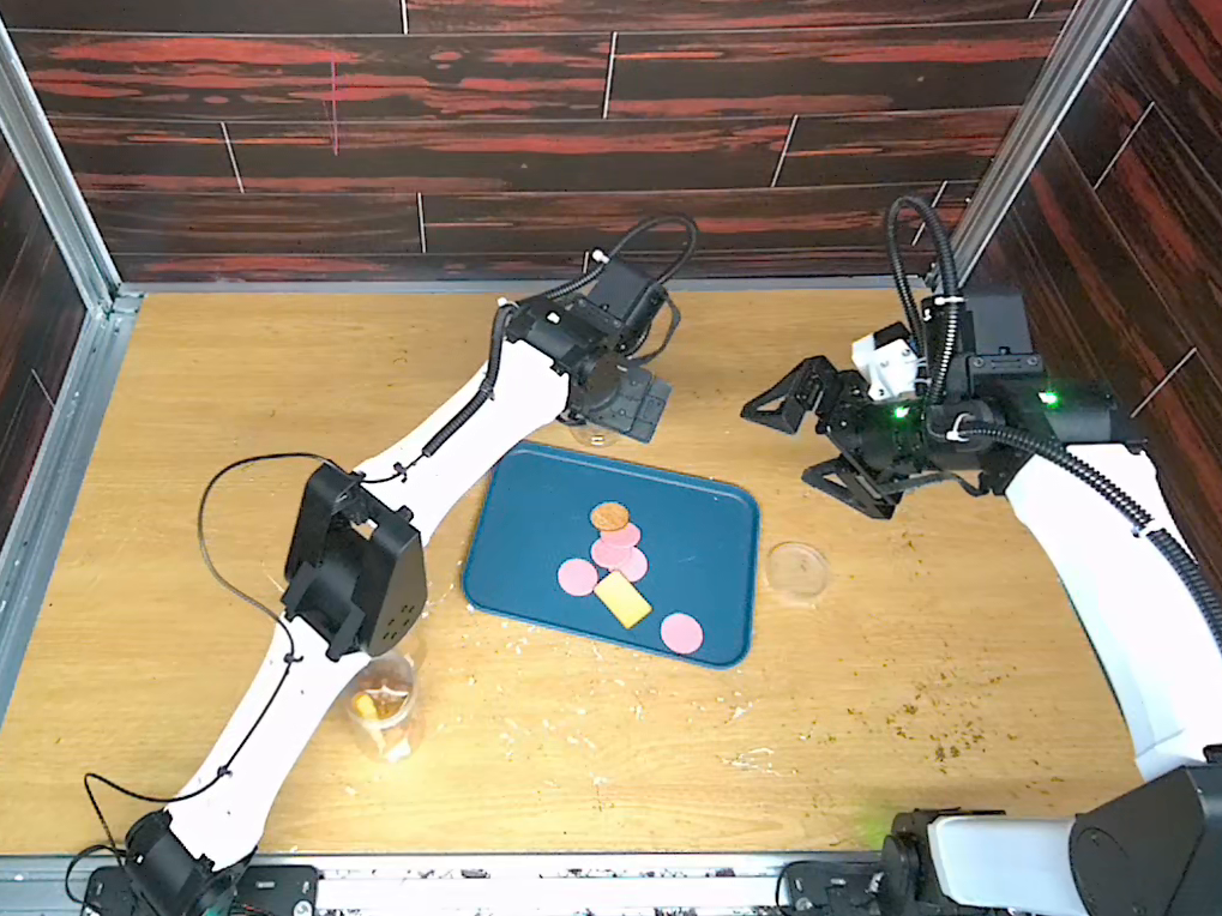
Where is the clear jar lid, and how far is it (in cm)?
(799, 573), 95.6 cm
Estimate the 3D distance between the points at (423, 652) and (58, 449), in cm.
55.6
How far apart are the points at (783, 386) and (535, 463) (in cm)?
37.5
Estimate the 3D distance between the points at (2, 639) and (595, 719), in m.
0.63
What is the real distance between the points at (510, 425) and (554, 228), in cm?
57.1
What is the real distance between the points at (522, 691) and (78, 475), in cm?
58.2
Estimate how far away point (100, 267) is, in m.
1.20
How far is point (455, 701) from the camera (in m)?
0.88
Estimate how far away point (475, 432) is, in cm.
63.7
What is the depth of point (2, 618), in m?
0.96
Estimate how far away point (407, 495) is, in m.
0.60
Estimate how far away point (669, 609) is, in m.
0.93
